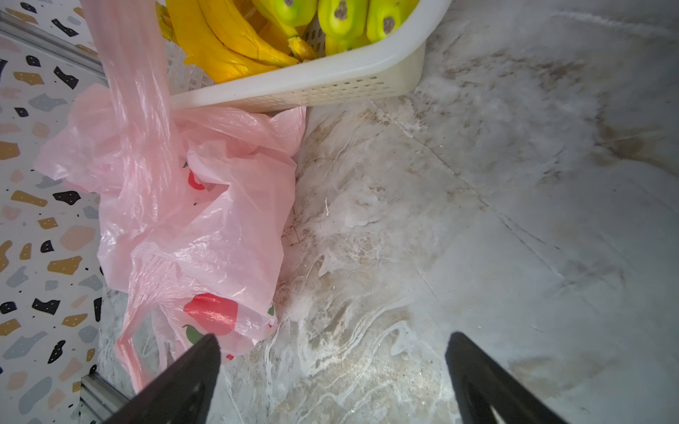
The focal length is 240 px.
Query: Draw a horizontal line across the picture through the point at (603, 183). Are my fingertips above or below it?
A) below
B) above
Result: A
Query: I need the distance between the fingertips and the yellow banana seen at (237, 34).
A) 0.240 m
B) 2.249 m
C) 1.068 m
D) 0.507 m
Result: A
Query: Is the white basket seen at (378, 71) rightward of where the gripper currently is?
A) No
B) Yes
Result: B
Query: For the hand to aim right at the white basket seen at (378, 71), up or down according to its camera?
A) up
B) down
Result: A
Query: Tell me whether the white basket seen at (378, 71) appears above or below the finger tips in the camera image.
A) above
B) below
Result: A
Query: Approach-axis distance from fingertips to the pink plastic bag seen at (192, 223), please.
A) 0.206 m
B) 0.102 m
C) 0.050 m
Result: B
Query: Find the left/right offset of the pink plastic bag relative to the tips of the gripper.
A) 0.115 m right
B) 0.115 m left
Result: B
